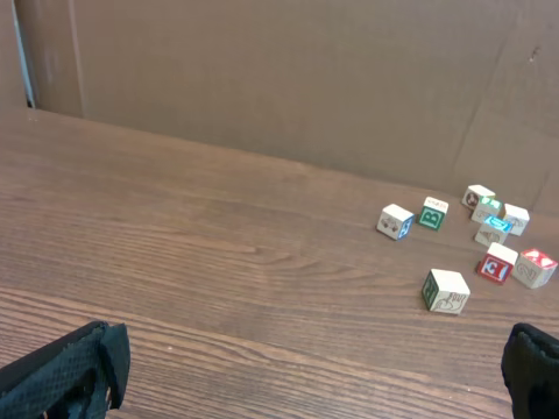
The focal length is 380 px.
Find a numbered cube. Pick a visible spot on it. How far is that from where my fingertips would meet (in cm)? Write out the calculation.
Where the fingertips would meet: pixel (298, 344), depth ~ 9.5 cm
Numbered cube: pixel (395, 221), depth ~ 45.1 cm
Forward = object depth - fingertip depth = 45.1 - 9.5 = 35.6 cm
Right of the fingertips ~ 11.2 cm
Down from the fingertips ~ -2.0 cm
Total distance = sqrt(forward**2 + right**2 + down**2) = sqrt(35.6**2 + 11.2**2 + (-2.0)**2) = 37.4 cm
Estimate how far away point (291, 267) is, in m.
0.38
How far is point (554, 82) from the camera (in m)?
0.52
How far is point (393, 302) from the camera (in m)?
0.36
